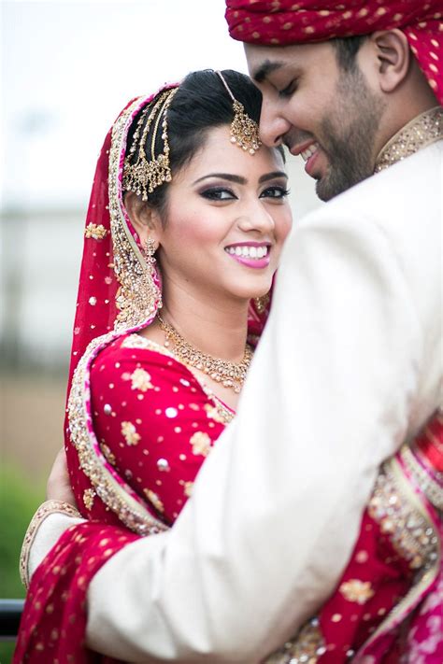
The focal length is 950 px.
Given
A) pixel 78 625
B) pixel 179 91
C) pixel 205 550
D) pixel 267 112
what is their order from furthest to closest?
pixel 179 91 → pixel 267 112 → pixel 78 625 → pixel 205 550

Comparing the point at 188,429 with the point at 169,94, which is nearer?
the point at 188,429

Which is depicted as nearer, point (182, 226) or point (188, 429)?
point (188, 429)

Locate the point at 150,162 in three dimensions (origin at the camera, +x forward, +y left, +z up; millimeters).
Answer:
(2564, 194, 461)

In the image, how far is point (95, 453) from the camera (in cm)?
220

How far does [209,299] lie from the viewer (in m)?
2.59

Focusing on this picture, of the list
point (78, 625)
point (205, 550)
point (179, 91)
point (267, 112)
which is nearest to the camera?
point (205, 550)

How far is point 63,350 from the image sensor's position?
536 inches

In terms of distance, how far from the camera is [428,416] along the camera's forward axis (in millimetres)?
1641

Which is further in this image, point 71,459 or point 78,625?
point 71,459

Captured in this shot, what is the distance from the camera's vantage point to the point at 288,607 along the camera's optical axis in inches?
60.9

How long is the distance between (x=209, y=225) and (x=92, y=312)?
0.42m

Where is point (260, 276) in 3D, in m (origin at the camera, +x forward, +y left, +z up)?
(2.53, -0.10, 0.15)

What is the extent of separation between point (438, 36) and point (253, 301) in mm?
1203

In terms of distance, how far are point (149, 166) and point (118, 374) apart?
2.20 feet

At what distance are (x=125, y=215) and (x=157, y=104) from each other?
32 cm

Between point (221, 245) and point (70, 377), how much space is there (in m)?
0.53

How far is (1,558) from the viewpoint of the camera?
6.35 metres

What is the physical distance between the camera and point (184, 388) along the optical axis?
2.17 m

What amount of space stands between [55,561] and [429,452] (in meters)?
0.81

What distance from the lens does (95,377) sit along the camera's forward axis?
2240mm

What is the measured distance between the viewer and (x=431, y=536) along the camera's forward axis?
161cm

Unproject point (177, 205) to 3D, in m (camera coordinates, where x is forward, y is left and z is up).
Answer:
(2.53, 0.12, 0.34)
